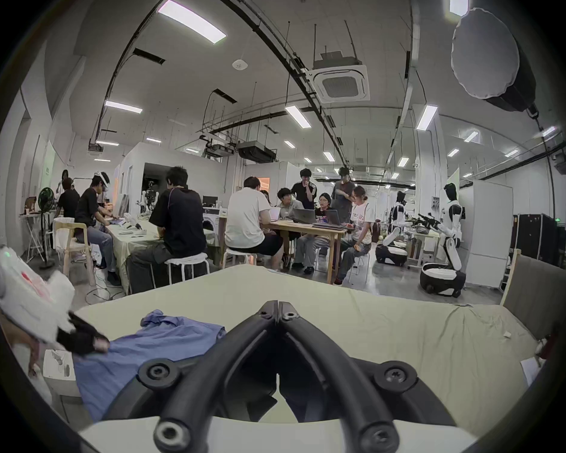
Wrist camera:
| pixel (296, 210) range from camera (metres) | 2.3 |
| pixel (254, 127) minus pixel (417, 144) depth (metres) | 2.9 |
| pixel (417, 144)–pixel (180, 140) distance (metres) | 9.9 |
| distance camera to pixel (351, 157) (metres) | 8.1 |
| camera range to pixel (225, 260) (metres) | 1.6 |
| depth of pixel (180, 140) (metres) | 6.6 |
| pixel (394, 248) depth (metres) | 3.0 |
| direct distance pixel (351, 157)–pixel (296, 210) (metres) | 7.5 |
